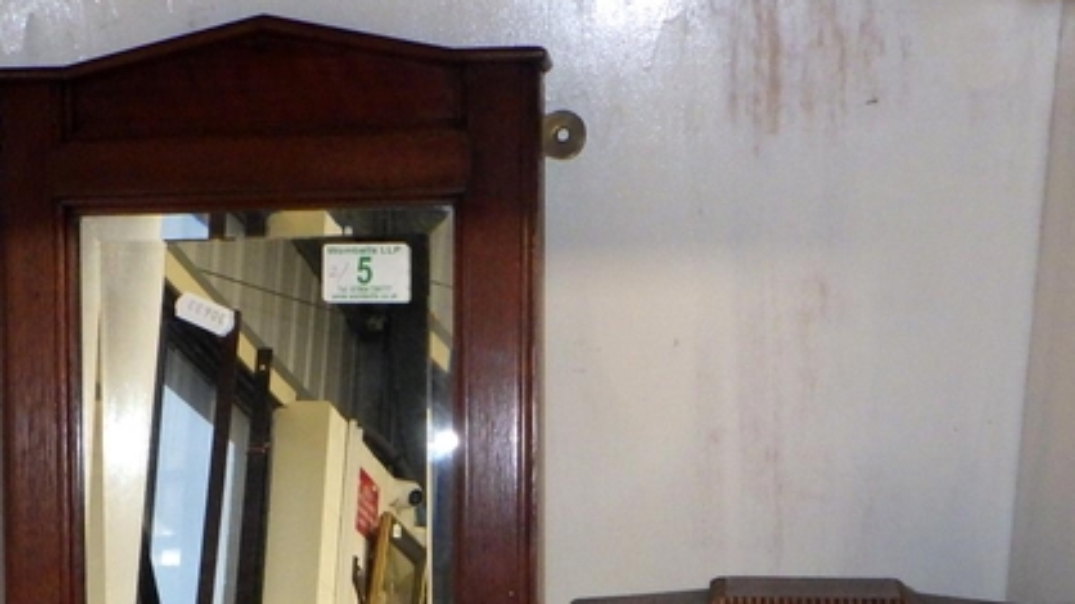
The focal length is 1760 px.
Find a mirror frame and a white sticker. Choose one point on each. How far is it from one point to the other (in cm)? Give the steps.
Mirror frame: at (253, 163), depth ≈ 104.1 cm
White sticker: at (366, 273), depth ≈ 104.7 cm
Offset in the image plane ≈ 9.3 cm
Depth offset = 104.7 - 104.1 = 0.6 cm
Straight-line distance = sqrt(offset in the image plane^2 + depth offset^2) = sqrt(9.3^2 + 0.6^2) = 9.3 cm
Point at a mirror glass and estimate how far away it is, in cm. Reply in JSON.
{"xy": [271, 427], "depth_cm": 105.9}
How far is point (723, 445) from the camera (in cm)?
111.8
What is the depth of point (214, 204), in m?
1.050
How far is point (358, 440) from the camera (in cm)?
105.1
